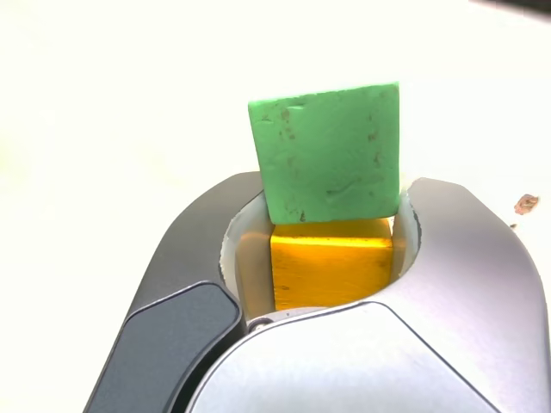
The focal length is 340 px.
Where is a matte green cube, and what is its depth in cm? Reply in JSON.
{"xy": [328, 145], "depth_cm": 8.7}
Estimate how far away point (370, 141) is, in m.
0.085
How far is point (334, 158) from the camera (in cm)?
8.8
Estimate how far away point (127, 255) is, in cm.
22.8
